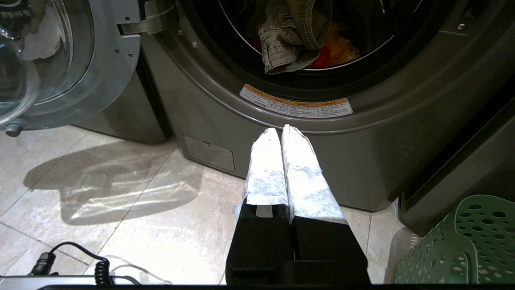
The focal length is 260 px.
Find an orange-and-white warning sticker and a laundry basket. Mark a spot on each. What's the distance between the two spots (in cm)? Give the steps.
Orange-and-white warning sticker: at (296, 105), depth: about 55.5 cm
Laundry basket: at (462, 249), depth: about 37.2 cm
Gap in the image plane: about 31.8 cm
Depth gap = 55.5 - 37.2 = 18.3 cm
Distance = sqrt(gap in the image plane^2 + depth gap^2) = sqrt(31.8^2 + 18.3^2) = 36.7 cm
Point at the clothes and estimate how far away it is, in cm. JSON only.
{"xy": [297, 44], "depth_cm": 56.7}
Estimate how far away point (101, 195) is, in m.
0.79
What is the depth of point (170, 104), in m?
0.66
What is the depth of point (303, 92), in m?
0.53
